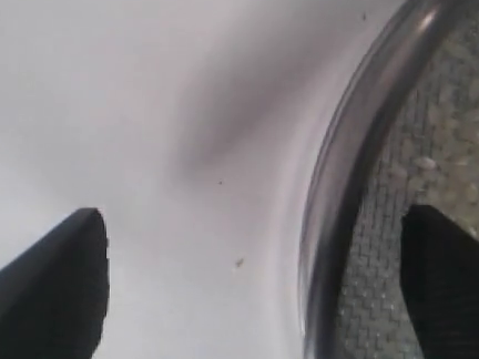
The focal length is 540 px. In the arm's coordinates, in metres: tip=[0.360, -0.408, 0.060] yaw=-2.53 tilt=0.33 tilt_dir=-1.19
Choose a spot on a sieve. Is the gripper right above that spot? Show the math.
Sieve: pixel (468, 114)
Spot straight below the gripper: (246, 219)
Offset right in the picture ≈ 0.053 m
Offset up in the picture ≈ 0.028 m
Picture right, in the arm's axes = (cos(yaw), sin(yaw)) = (cos(-2.53), sin(-2.53)) = (-0.819, -0.574)
Picture up, in the arm's axes = (-sin(yaw), cos(yaw)) = (0.574, -0.819)
Move = offset right * picture right + offset up * picture up = 0.053 * (-0.819, -0.574) + 0.028 * (0.574, -0.819) = (-0.027, -0.053) m
New position = tip + move = (0.360, -0.408) + (-0.027, -0.053) = (0.333, -0.461) m
Distance to move = sqrt((-0.027)^2 + (-0.053)^2) = 0.059 m
Lined up (within 0.02 m)? 0.059 >= 0.02, so no
